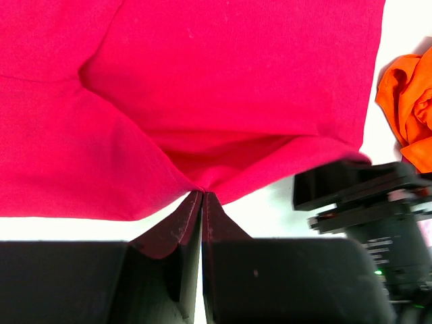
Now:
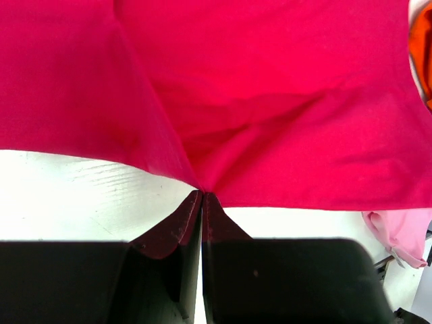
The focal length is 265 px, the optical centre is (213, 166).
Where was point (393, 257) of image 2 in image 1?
hidden
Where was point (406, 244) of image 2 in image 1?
hidden
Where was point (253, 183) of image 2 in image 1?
hidden
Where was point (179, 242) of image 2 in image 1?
on the gripper
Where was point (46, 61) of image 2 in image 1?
[17, 133]
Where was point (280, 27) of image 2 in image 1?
[249, 89]
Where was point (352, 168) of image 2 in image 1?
hidden
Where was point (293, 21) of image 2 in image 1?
[262, 84]
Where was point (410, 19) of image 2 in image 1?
[378, 76]
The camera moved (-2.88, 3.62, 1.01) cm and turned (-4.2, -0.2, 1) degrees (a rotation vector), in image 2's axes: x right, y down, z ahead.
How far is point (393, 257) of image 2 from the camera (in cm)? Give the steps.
Same point in image 1: hidden, so can't triangulate
Depth ≈ 54.4 cm
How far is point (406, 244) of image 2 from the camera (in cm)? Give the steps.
Same point in image 1: hidden, so can't triangulate
Depth ≈ 49.3 cm
